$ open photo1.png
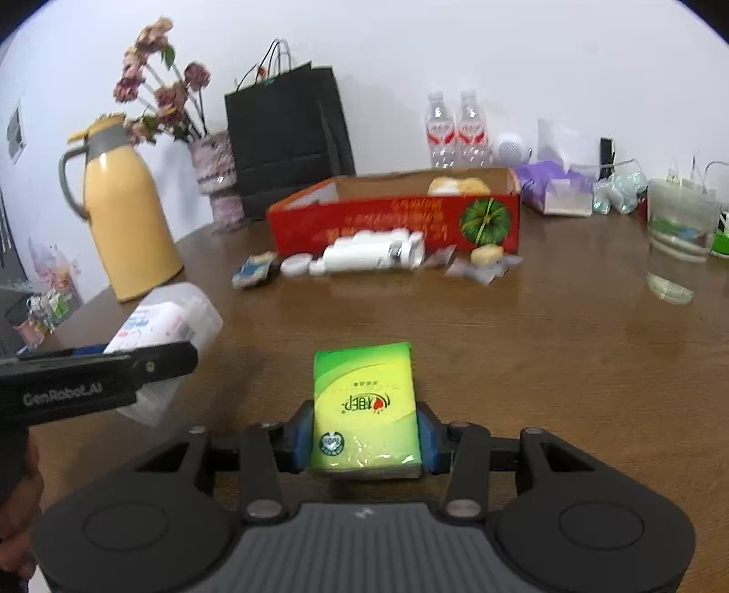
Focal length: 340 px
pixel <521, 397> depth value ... 187 millimetres.
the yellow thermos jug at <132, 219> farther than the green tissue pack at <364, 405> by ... 291 millimetres.
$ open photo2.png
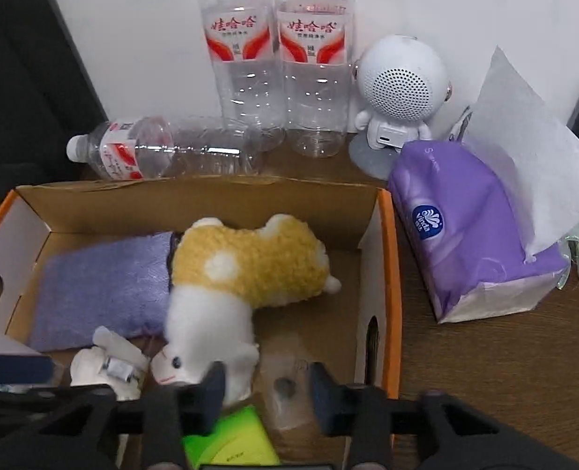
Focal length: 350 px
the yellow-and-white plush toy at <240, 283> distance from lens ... 201 millimetres.
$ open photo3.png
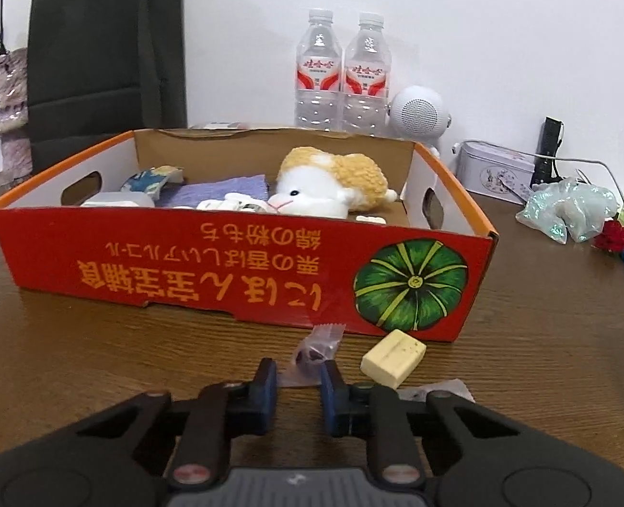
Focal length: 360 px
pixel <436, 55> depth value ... 431 millimetres.
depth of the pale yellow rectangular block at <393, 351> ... 171 millimetres.
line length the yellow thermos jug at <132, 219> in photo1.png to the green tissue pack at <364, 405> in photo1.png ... 505 millimetres.
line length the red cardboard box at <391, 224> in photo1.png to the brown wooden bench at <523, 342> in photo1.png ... 218 millimetres.
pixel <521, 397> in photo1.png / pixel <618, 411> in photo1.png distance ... 65 millimetres.
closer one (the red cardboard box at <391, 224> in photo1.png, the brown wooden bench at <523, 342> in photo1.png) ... The brown wooden bench.
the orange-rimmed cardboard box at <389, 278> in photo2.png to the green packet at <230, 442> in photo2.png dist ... 126 millimetres.
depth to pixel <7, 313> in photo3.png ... 183 millimetres.
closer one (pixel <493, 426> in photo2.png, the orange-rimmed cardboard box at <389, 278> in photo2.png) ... Pixel <493, 426> in photo2.png.
